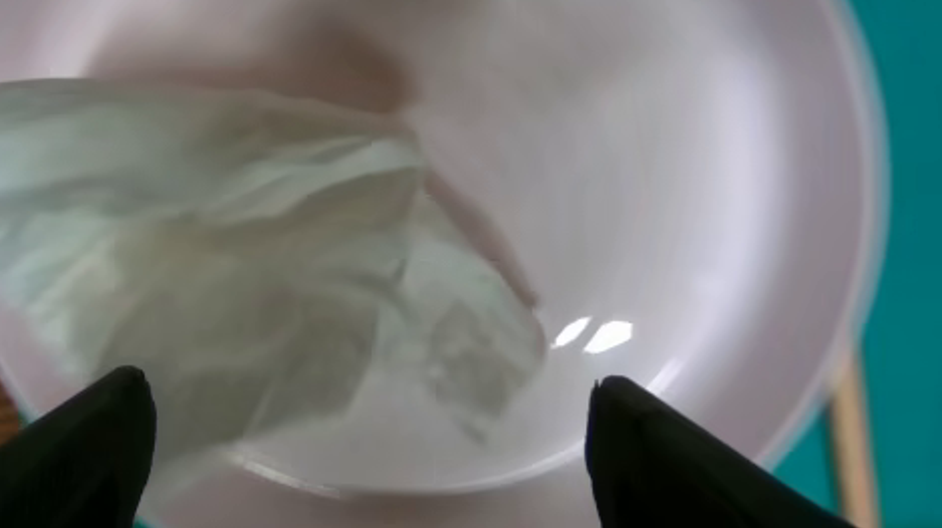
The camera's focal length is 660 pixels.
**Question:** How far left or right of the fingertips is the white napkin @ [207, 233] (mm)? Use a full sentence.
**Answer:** The side-to-side move that centers the gripper on the white napkin @ [207, 233] is 36 millimeters left.

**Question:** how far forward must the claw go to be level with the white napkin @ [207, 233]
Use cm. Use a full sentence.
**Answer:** Along where the gripper points, the separation between its tips and the white napkin @ [207, 233] is 5.4 centimeters.

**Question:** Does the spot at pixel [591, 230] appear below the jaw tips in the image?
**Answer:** No.

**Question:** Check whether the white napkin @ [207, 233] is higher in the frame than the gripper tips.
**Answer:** Yes.

